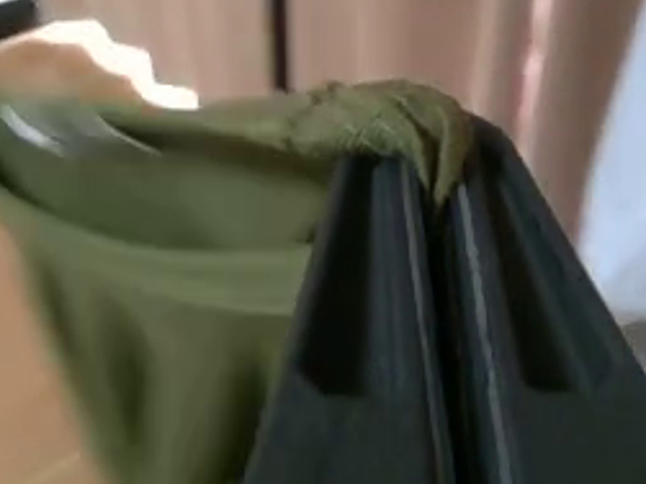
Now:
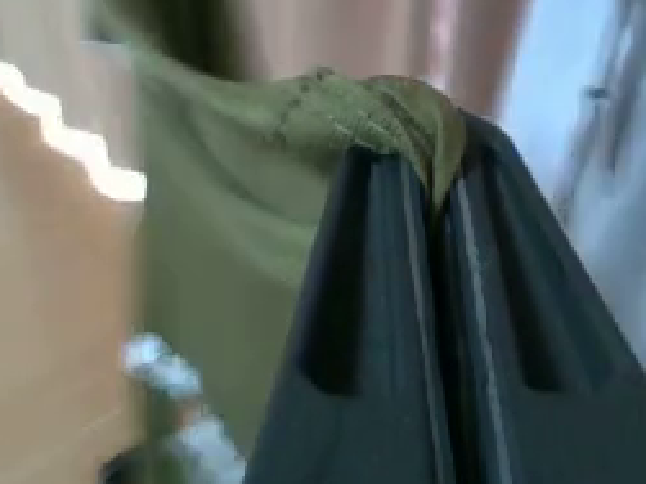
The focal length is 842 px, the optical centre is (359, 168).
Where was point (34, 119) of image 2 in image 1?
[121, 79]
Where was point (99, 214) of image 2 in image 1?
hidden
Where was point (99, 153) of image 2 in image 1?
hidden
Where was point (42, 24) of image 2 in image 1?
out of view
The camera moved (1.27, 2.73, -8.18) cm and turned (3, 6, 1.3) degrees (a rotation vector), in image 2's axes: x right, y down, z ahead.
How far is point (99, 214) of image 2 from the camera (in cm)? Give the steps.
In image 1: hidden, so can't triangulate
Estimated depth ≈ 143.7 cm
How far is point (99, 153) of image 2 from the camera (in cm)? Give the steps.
In image 1: hidden, so can't triangulate
Estimated depth ≈ 140.4 cm
